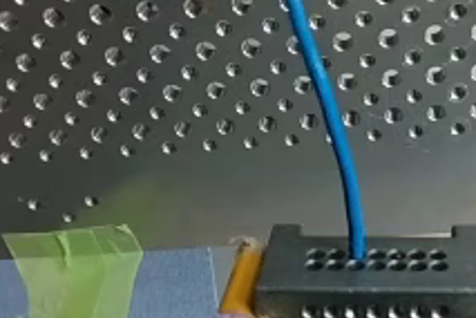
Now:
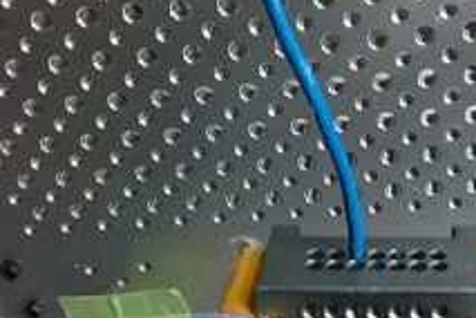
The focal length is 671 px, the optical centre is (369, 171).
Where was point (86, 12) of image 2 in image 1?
out of view
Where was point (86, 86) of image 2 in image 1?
[18, 0]
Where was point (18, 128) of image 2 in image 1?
out of view
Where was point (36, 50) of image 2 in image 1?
out of view
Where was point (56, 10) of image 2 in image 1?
out of view
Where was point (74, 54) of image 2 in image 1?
out of view
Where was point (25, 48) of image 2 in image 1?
out of view
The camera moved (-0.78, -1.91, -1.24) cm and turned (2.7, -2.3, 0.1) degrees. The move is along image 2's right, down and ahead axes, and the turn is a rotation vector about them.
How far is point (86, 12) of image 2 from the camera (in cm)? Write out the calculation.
Match in image 1: out of view, so can't triangulate
Depth by eye ≈ 28.3 cm
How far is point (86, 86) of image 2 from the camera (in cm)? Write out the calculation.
Match in image 1: (18, 0)
Lens distortion: small
With the camera's turn undone = (18, 0) rotated by (-2.7, 2.3, -0.1) degrees = (55, 37)
Parallax in y = 37 - 86 = -49 px
Pixels from centre = 37 - 171 = -134 px
Depth = (focal length · move down - pixels from centre · move ahead) / parallax = (671 · (-1.91) - (-134) · (-1.24)) / (-49) = (-1281.61 - 166.16) / (-49) = -1447.77 / (-49) = 29.5 cm
